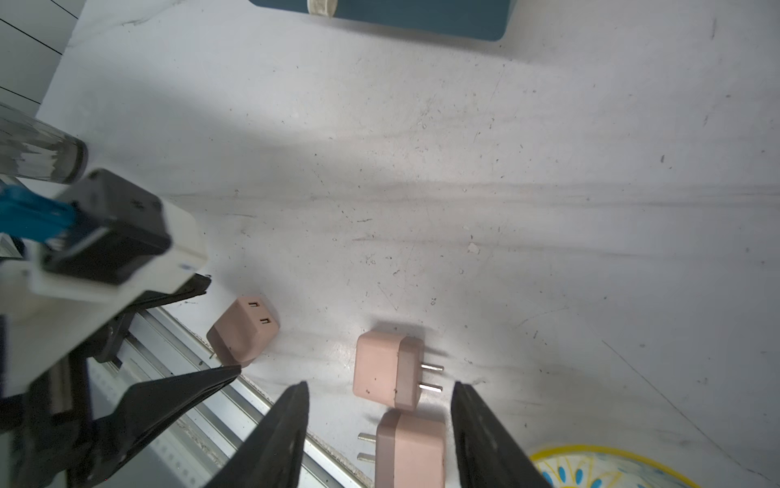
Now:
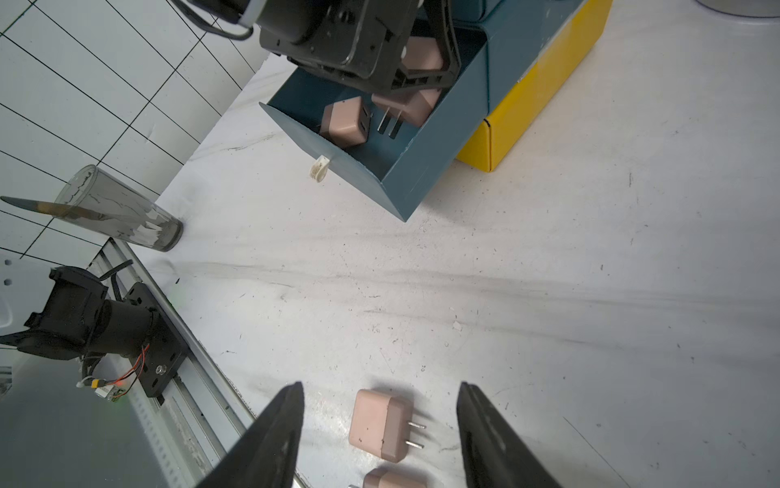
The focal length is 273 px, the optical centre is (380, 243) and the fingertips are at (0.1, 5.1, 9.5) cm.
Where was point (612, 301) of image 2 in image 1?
[672, 202]
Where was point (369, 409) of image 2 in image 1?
[375, 357]
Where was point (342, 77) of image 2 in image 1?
out of view
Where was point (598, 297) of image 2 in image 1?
[654, 199]
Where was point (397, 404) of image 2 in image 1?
[409, 349]
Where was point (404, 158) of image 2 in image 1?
out of view
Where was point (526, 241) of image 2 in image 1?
[564, 131]
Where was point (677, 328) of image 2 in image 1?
[750, 228]
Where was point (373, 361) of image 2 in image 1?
[371, 298]
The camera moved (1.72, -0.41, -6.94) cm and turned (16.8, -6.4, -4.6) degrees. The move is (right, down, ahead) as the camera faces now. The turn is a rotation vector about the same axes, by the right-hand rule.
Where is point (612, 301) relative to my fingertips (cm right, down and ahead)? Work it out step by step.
In image 1: (672, 202)
Lens distortion: small
With the camera's turn undone = (672, 202) rotated by (-16.8, 6.4, 4.6) degrees = (750, 311)
Shift in x = 750 − 612 = 138 px
Pixels from centre = 750 − 380 = 370 px
Depth = (focal length × move right − pixels from centre × move ahead) / shift = (273 × 1.72 − 370 × (-6.94)) / 138 = (469.56 − (-2567.8)) / 138 = 3037.36 / 138 = 22.0 cm
Right of the camera ≈ 18.8 cm
Down from the camera ≈ 4.4 cm
From the fingertips = (right, down, depth) − fingertips = (18.8, 4.4, 22.0) − (0.1, 5.1, 9.5) = (18.7, -0.7, 12.5) cm
Would closing now pinch that exact spot? no
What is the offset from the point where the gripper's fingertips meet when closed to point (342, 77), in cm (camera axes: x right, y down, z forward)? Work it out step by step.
In image 1: out of view, so can't triangulate
Depth by eye ≈ 16.9 cm
Right of the camera ≈ -2.3 cm
Down from the camera ≈ -9.6 cm
From the fingertips = (right, down, depth) − fingertips = (-2.3, -9.6, 16.9) − (0.1, 5.1, 9.5) = (-2.4, -14.7, 7.4) cm
Would closing now pinch that exact spot? no
